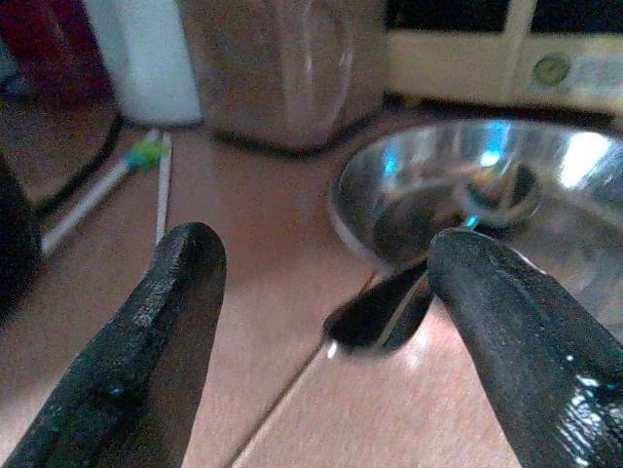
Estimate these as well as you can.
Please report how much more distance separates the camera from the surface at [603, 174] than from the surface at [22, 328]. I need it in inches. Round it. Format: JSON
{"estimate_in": 1}

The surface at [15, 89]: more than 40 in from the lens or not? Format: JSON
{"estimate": false}

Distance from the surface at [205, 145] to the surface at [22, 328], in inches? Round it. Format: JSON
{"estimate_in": 7}

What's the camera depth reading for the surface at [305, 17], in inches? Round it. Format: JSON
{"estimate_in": 9}

